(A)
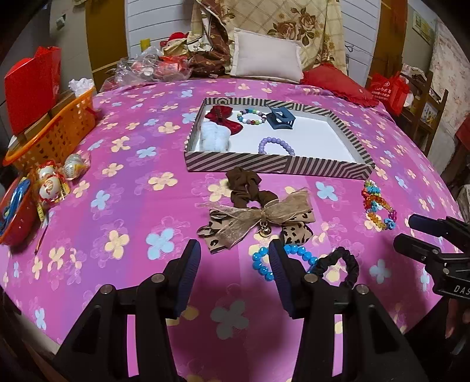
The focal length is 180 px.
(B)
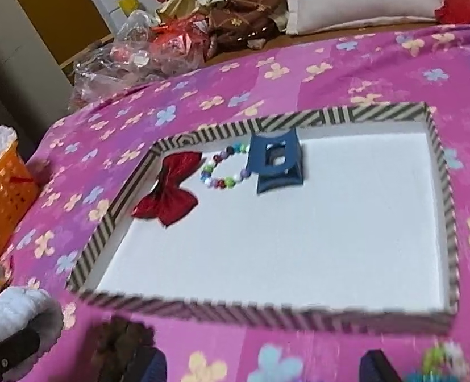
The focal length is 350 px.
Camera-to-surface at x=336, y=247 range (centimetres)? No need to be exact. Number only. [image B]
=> 26
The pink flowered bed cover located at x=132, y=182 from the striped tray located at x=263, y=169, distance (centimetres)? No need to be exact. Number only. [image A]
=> 20
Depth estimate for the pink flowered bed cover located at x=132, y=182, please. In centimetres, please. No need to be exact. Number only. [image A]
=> 25
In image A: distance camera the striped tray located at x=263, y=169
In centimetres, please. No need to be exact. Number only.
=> 26
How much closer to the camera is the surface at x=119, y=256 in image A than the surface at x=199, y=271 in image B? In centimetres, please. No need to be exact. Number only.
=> 12
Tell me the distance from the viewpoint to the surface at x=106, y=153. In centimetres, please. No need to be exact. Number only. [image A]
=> 30
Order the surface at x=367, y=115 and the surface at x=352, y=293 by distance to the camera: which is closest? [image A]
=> surface at x=352, y=293
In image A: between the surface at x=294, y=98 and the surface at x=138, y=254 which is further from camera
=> surface at x=294, y=98
